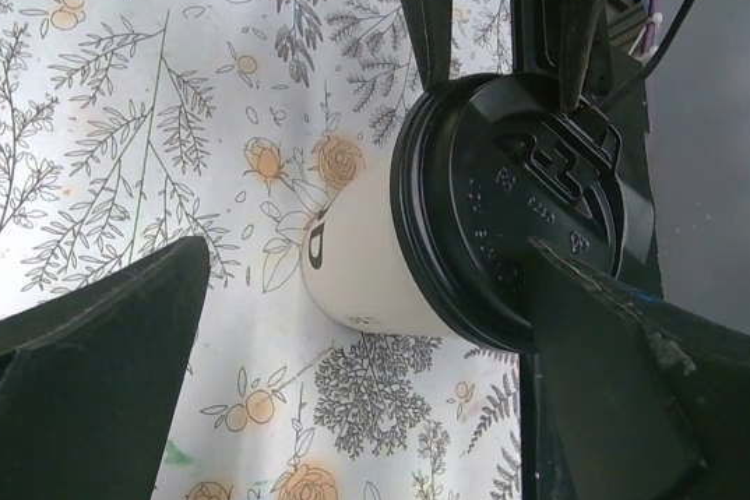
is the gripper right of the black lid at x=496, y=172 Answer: no
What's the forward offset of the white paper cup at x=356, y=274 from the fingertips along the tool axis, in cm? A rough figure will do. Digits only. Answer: 2
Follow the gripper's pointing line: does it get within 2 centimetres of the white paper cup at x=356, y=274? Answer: no
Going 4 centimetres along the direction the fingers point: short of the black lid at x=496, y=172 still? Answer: no
